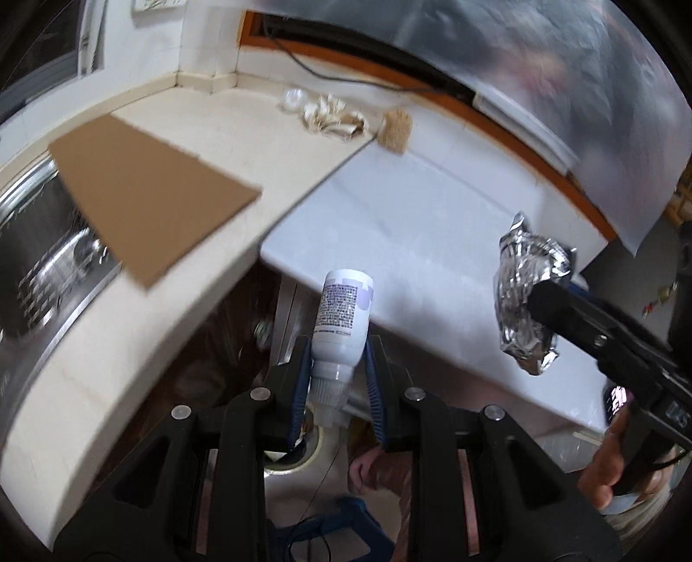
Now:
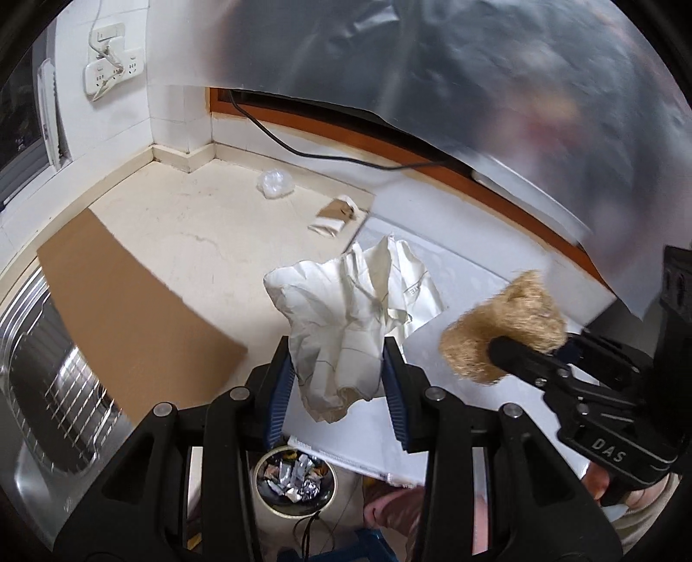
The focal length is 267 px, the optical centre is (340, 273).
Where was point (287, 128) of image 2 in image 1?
[311, 58]
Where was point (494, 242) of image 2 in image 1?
[493, 169]
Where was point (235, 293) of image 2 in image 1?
[252, 162]
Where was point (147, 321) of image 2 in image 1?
[160, 176]
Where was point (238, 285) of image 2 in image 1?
[256, 157]
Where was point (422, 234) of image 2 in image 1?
[425, 157]
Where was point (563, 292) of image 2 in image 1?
[559, 229]
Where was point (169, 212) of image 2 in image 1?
[192, 113]
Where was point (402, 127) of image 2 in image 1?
[413, 55]
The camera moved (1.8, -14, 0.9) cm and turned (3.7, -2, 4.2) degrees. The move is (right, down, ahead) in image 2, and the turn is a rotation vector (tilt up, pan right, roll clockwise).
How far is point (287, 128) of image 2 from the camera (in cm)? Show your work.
Match in image 1: (311, 58)
Lens distortion: too large to triangulate
Depth ~ 43.8 cm
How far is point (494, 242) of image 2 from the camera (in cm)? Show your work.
Match in image 1: (493, 169)
Lens distortion: too large to triangulate
Depth ~ 42.2 cm
